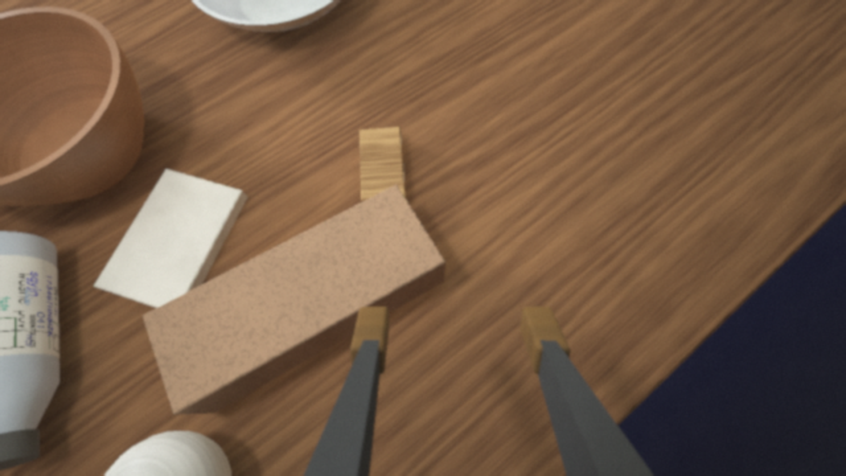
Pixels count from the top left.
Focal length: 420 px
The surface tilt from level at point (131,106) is 74°.
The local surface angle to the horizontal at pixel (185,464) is 52°.
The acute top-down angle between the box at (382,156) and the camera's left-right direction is 85°.
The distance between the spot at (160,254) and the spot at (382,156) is 15.3 centimeters.
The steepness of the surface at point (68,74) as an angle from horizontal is 61°.
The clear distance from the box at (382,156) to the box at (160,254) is 8.0 centimeters.
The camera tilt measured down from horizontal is 68°.
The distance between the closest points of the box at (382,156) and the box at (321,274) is 0.4 centimeters.
